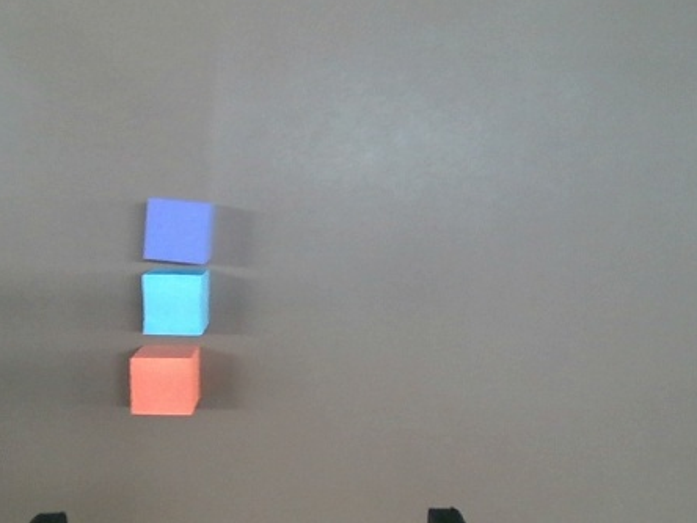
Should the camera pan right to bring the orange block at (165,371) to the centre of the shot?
no
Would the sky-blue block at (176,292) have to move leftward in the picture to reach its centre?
no
